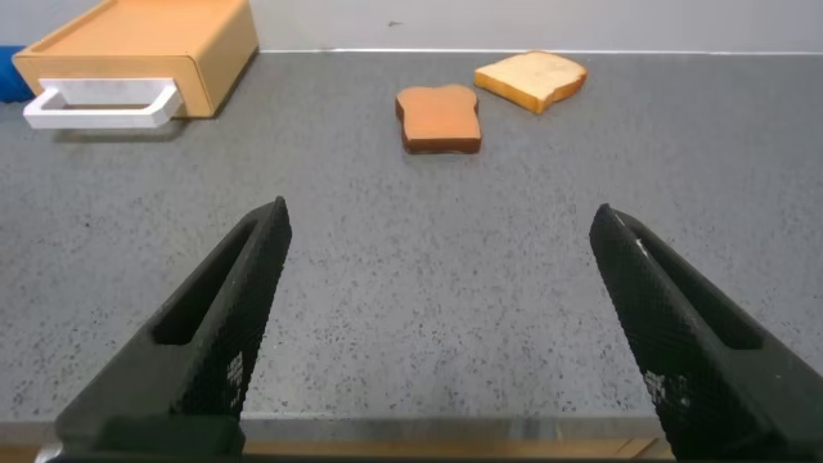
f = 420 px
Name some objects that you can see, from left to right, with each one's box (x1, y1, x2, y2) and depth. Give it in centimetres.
- orange box: [13, 0, 257, 117], 46.8 cm
- brown bread slice: [396, 85, 481, 153], 45.6 cm
- yellow bread slice: [475, 51, 586, 114], 52.5 cm

